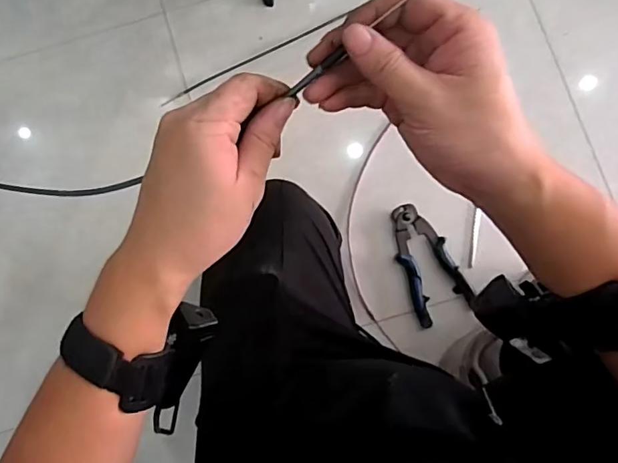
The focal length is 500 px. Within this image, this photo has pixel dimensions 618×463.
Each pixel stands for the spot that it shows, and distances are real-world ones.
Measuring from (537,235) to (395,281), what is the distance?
52.4 centimetres

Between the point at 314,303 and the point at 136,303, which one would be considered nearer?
the point at 136,303

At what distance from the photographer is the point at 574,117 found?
878 millimetres

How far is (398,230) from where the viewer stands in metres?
0.817

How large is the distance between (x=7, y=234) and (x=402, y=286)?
26.22 inches

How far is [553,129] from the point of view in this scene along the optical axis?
89.3 cm

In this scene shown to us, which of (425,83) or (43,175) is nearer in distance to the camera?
(425,83)

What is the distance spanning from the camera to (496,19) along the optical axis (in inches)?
34.72

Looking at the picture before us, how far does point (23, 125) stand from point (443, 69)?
0.761 meters

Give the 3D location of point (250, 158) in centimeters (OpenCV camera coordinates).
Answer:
(-3.4, -4.3, 28.5)

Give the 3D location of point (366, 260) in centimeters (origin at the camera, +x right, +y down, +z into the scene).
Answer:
(8.7, 4.4, 81.5)

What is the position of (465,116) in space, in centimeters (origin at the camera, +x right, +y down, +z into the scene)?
(7.9, -6.0, 26.7)

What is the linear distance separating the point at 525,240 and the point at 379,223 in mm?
510

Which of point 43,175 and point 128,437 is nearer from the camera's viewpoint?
point 128,437

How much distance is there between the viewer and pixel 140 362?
0.959 ft

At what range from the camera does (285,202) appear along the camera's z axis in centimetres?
65.3

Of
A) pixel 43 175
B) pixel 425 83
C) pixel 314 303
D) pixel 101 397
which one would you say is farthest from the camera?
pixel 43 175

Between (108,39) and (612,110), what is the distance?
846 mm

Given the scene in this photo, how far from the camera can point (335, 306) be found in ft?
1.930

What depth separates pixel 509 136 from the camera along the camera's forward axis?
10.63 inches

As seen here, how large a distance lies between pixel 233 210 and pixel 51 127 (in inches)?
26.65

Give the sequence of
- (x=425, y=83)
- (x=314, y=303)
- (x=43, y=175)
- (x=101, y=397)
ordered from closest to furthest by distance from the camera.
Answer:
(x=425, y=83)
(x=101, y=397)
(x=314, y=303)
(x=43, y=175)

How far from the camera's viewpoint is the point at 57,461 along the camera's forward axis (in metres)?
0.286
